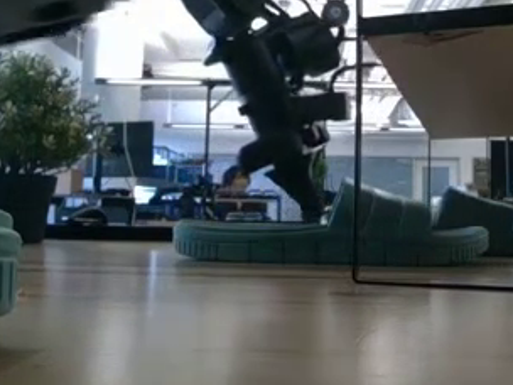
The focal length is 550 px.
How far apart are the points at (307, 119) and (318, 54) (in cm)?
9.5
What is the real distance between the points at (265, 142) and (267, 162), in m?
0.02
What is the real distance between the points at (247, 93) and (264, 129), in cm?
4.3
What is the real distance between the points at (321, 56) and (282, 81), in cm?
7.0
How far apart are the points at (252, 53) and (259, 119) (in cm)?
7.2
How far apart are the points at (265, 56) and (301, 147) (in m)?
0.12
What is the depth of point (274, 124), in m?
0.60
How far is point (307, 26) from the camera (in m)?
0.65
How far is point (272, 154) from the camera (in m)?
0.54
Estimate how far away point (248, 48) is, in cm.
59.9
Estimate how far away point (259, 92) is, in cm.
60.0
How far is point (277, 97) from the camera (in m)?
0.60
